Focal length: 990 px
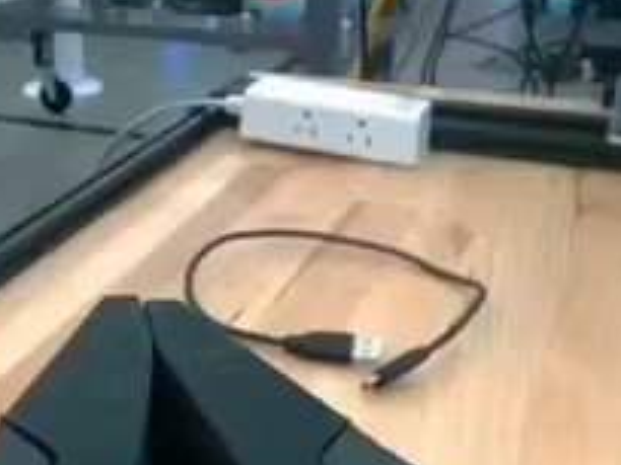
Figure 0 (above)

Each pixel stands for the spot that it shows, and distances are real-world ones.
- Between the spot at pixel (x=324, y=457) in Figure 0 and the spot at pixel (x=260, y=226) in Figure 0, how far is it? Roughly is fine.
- 22 inches.
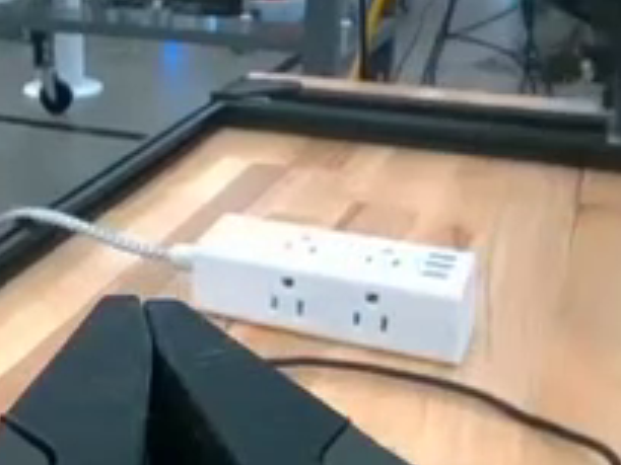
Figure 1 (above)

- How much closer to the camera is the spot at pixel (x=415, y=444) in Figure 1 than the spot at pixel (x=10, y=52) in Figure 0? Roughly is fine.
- 123 inches.
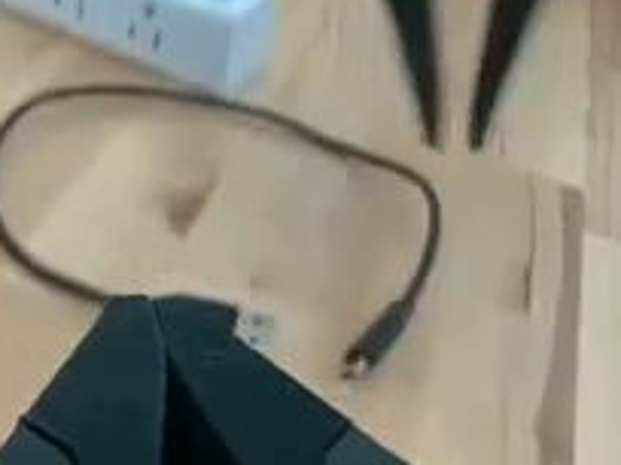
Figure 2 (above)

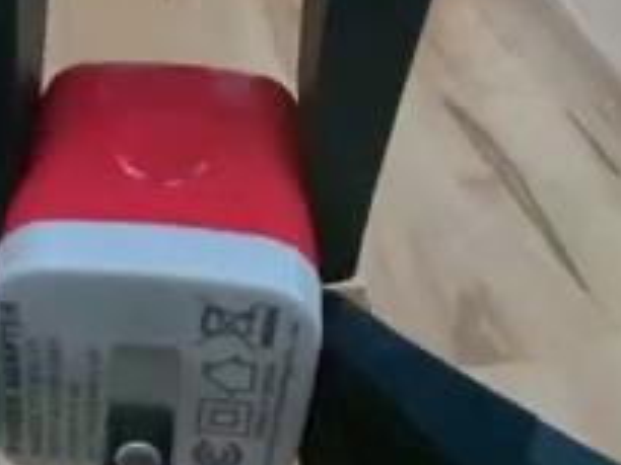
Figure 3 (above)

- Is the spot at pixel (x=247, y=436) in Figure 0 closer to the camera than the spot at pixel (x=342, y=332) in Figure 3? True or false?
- True.
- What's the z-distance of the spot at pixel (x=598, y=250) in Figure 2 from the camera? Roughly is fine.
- 16 inches.
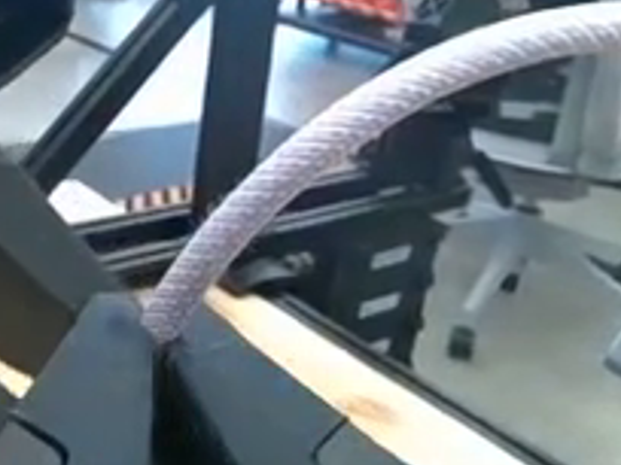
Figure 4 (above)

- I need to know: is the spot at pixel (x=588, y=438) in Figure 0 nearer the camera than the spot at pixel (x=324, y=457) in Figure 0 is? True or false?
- False.
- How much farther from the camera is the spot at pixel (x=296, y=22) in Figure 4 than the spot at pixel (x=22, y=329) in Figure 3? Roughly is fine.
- 142 inches.
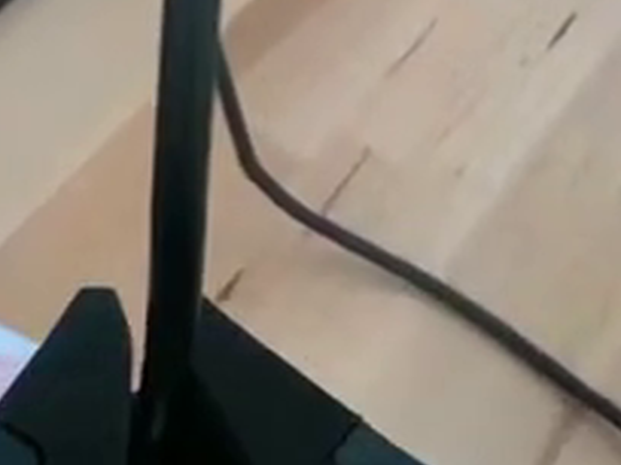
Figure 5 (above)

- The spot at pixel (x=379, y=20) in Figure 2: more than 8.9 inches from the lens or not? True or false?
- True.
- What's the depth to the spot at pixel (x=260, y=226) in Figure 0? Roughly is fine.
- 24 inches.
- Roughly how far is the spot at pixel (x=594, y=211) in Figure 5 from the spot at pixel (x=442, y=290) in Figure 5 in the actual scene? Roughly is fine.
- 2 inches.
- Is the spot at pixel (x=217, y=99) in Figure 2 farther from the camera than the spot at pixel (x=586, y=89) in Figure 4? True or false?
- False.
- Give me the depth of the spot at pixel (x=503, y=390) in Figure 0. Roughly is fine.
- 18 inches.
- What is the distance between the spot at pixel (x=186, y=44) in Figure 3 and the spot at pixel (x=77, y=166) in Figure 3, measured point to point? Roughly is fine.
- 12 inches.
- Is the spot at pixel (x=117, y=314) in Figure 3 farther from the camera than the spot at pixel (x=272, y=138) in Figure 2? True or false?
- False.
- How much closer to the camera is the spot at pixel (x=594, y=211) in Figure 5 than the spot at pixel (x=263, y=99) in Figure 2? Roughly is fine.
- 6 inches.
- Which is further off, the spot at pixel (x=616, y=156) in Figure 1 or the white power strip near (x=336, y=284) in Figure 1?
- The spot at pixel (x=616, y=156) in Figure 1.
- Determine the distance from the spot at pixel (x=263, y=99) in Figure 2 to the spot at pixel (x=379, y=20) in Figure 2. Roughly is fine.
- 5 inches.
